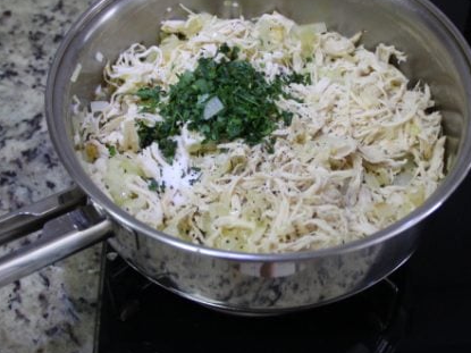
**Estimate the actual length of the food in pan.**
20.9cm.

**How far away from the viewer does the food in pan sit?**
63.0cm.

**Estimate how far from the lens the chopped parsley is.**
63.2cm.

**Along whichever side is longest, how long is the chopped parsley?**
10.1cm.

